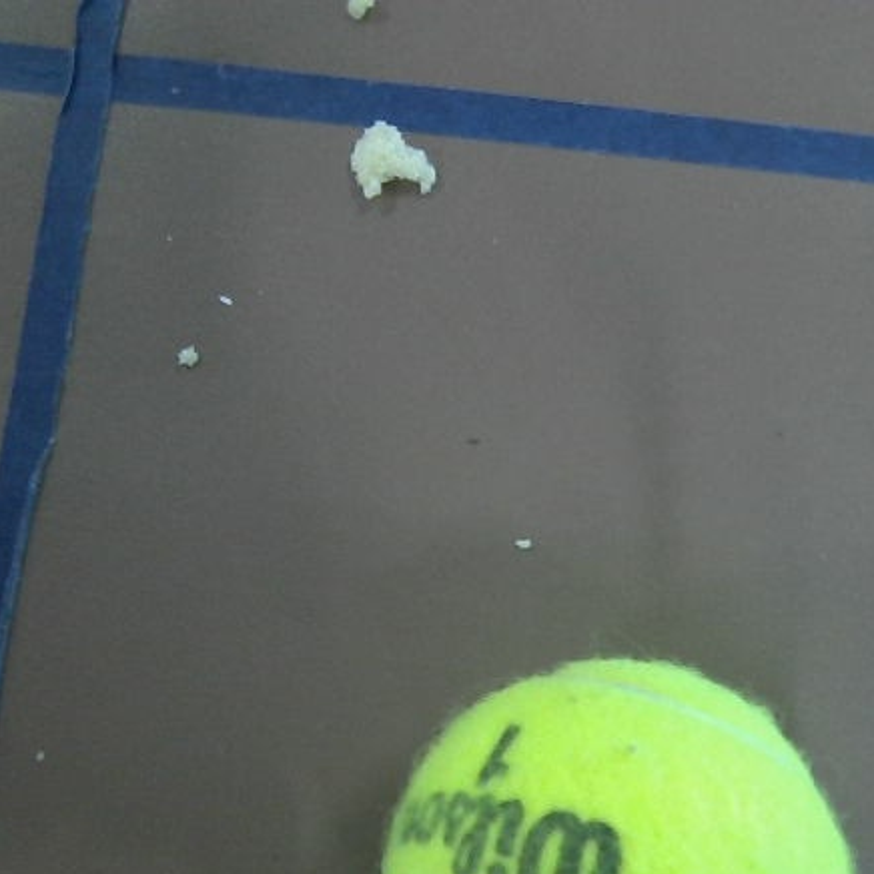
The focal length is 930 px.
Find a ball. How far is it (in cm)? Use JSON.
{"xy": [610, 810], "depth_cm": 11.8}
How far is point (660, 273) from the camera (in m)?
0.18
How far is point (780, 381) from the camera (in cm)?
18.3
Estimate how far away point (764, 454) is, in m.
0.18
